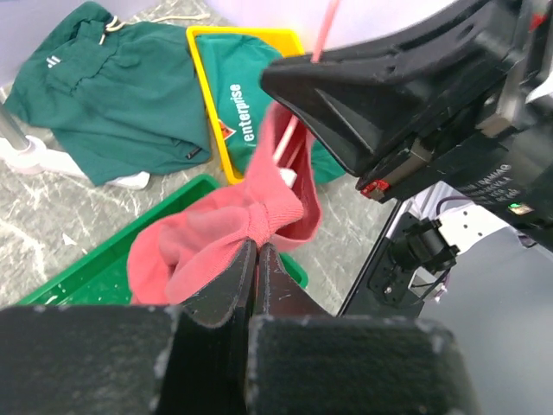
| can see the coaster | false |
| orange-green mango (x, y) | no orange-green mango in this image |
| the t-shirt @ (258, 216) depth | 16.2 centimeters |
